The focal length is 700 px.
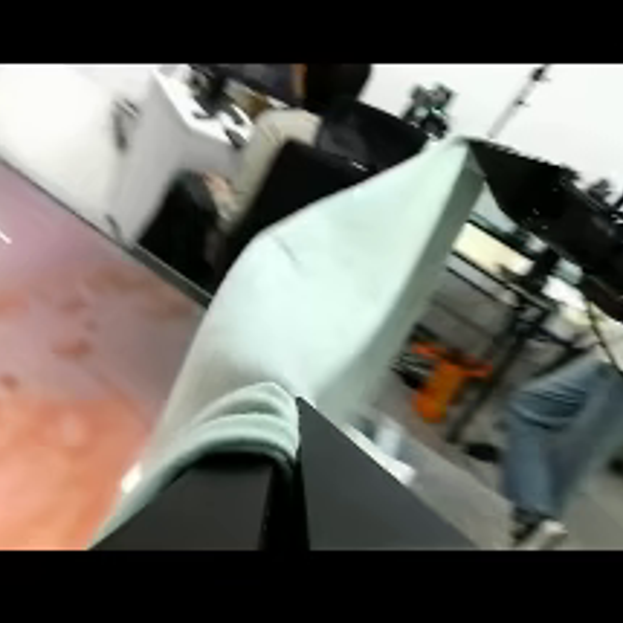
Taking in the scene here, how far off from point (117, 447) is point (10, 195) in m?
0.63

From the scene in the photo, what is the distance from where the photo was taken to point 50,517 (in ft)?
2.59

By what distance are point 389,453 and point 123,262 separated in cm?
61.7

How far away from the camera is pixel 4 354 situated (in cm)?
95.9

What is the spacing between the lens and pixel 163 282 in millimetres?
1346

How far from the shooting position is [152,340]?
45.99 inches

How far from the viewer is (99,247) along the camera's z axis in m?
1.33

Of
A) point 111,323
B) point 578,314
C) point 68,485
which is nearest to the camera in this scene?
point 68,485

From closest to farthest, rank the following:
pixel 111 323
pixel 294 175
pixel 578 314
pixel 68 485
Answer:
pixel 68 485 → pixel 111 323 → pixel 294 175 → pixel 578 314

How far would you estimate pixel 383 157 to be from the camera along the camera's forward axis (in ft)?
6.00

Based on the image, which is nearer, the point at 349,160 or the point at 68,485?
the point at 68,485

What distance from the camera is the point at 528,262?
2757 mm

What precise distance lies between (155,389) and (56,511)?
29.5cm

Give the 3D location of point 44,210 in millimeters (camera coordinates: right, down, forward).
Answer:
(-516, -197, 1331)

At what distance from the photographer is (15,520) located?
0.76 meters

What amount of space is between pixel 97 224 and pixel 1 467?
2.236 feet

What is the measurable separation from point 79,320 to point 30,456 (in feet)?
1.03

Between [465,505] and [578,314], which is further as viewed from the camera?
[578,314]

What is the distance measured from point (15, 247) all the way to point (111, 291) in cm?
17.5

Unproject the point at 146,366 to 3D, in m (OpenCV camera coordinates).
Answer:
(-0.263, 0.088, 1.100)

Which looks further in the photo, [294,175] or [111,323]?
[294,175]

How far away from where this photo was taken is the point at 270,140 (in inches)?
69.86

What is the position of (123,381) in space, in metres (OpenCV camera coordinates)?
(-0.285, 0.106, 1.044)
